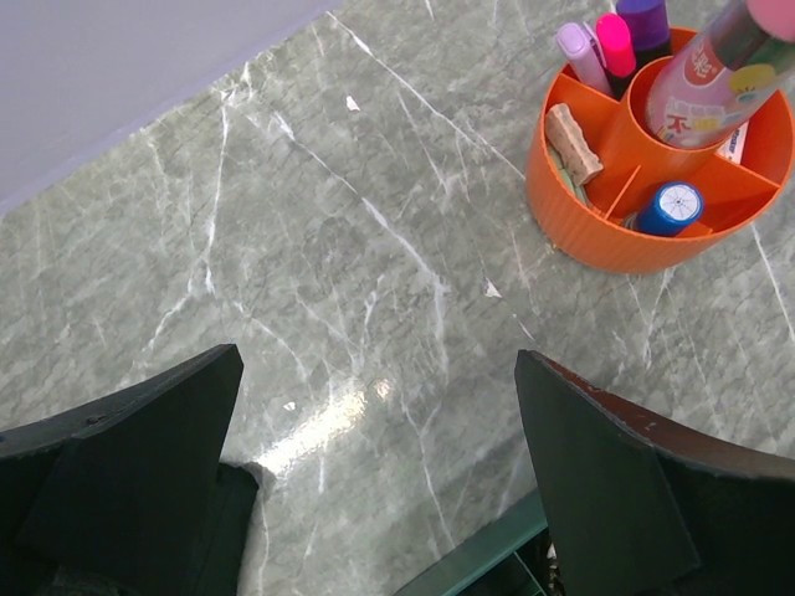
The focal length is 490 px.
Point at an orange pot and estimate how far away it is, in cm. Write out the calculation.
Location: (639, 164)
Edge pixels: (536, 134), (770, 204)
Size in the image = √((770 - 536)² + (204 - 134)²) = 244 px
Real size ≈ 14.1 cm
Depth = focal length × real size / size in the image = 490 × 14.1 / 244 = 28.3 cm
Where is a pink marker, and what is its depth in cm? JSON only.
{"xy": [614, 36], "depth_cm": 28.0}
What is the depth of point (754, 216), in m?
0.277
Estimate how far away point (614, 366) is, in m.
0.363
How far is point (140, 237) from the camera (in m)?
0.398
